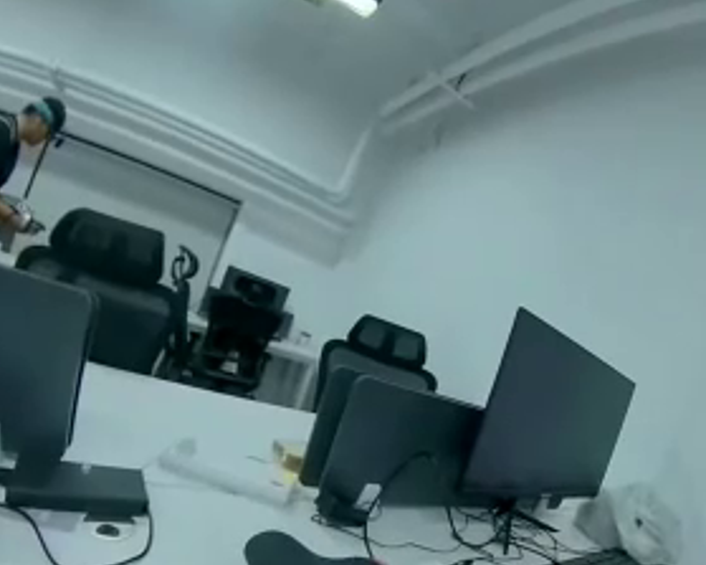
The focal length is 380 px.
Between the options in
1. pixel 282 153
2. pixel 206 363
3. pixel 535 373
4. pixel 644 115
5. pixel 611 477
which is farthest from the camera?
pixel 282 153

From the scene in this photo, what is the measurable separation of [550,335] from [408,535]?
1.547 feet

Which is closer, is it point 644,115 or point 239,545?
point 239,545

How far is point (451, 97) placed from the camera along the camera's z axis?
2658 millimetres

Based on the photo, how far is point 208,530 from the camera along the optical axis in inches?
17.71

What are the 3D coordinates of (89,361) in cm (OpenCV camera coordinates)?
(-77.4, 18.4, 104.8)

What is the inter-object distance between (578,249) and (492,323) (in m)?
0.54

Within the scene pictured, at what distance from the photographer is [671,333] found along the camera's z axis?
1024 mm

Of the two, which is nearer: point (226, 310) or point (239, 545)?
point (239, 545)

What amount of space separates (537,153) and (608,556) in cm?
206.1

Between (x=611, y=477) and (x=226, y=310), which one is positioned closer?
(x=611, y=477)

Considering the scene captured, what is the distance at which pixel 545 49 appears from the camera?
1.90 meters

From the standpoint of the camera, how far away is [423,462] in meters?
0.68

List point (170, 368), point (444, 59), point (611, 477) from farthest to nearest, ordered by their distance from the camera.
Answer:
1. point (444, 59)
2. point (170, 368)
3. point (611, 477)

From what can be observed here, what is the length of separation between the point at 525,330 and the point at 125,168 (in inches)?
144.98

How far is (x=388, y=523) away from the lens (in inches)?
23.90

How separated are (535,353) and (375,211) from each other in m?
3.05

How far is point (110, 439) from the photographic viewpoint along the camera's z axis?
2.020 ft

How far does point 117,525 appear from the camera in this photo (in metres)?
0.40

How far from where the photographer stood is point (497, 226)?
6.847ft

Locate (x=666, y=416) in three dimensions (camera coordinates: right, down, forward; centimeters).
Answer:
(100.3, 38.4, 91.4)

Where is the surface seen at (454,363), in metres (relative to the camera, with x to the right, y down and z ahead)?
(0.525, 0.414, 1.926)

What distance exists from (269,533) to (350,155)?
3571 mm
